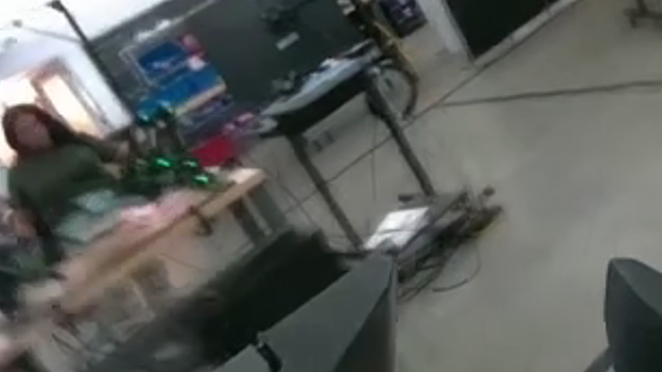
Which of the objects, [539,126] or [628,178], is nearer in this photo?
[628,178]

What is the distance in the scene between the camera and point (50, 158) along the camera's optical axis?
329.9 cm

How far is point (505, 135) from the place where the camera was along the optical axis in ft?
13.589

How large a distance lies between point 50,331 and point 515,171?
2.254 metres

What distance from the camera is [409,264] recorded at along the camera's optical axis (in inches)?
130.67

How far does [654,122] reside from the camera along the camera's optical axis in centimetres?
321.5

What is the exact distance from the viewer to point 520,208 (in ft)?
10.696

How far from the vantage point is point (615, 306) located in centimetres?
9.5

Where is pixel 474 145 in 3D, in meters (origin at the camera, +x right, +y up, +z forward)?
(0.897, 0.249, 4.265)

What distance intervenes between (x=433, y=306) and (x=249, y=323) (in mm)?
776

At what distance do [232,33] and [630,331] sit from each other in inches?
124.67

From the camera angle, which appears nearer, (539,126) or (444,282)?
(444,282)

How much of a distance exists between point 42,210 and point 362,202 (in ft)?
5.536

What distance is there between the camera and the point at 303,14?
3220mm

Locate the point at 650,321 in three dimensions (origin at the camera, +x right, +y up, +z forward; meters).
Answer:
(0.039, -0.017, 0.082)

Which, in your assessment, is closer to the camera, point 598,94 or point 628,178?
point 628,178

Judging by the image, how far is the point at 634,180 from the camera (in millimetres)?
2872

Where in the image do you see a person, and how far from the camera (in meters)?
(55, 169), 3.286 meters
